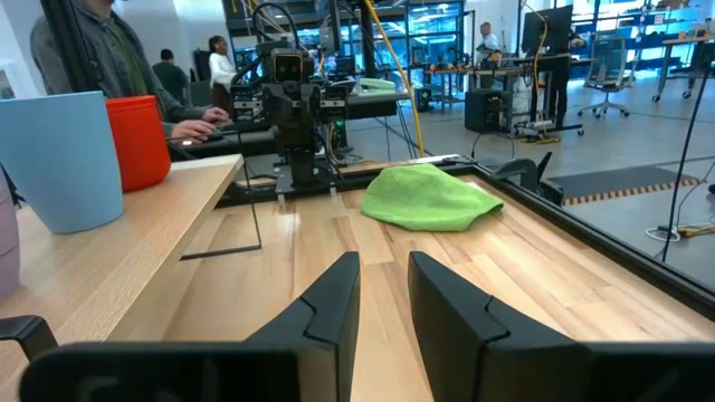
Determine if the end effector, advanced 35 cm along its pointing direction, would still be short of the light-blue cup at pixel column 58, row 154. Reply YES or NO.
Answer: NO
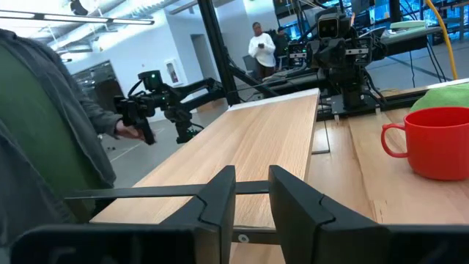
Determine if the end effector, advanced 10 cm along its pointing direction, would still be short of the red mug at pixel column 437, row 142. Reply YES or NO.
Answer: YES
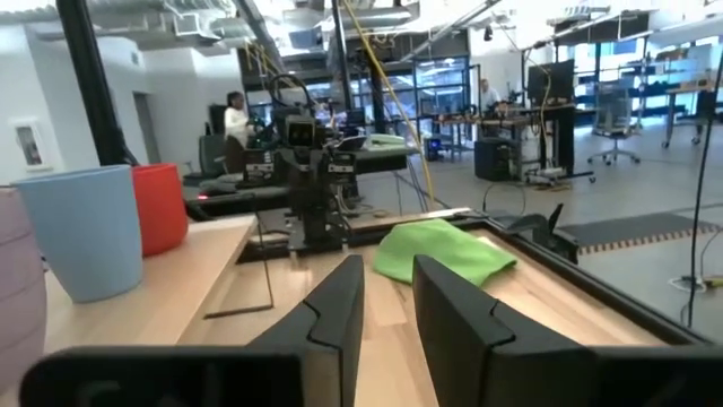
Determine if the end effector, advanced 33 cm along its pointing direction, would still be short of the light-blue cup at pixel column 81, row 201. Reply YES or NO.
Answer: NO
